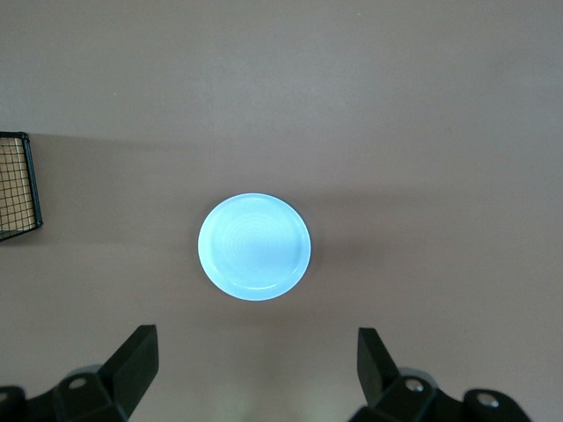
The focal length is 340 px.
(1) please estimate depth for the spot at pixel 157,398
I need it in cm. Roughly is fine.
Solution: 65 centimetres
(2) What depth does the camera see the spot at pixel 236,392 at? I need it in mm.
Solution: 639 millimetres
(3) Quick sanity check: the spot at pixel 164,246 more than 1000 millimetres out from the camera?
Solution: no
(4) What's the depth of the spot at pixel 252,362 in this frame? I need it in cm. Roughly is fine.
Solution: 62 centimetres
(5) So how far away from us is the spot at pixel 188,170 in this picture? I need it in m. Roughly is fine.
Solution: 0.55 metres
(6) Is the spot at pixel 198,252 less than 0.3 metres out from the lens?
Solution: no
